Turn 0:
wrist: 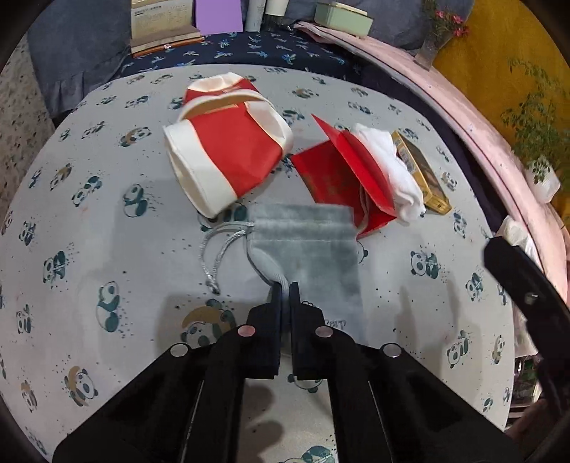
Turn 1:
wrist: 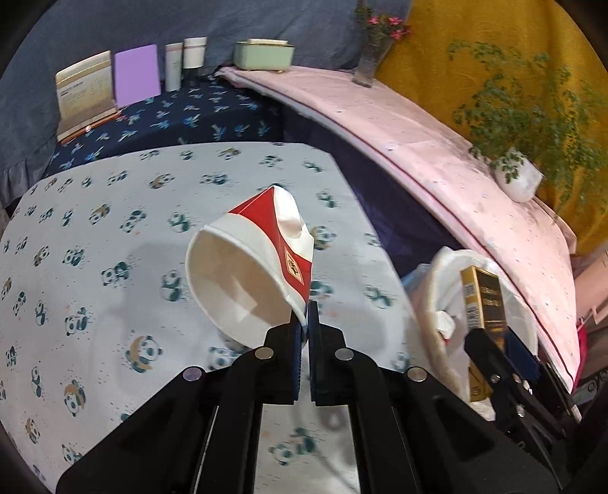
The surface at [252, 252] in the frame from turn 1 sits 4 in from the camera.
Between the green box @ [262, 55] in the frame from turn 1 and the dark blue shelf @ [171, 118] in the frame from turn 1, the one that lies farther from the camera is the green box.
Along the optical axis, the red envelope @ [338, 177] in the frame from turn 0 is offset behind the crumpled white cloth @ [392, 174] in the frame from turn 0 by 1 in.
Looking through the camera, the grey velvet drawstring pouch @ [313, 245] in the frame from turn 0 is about 5 in away.
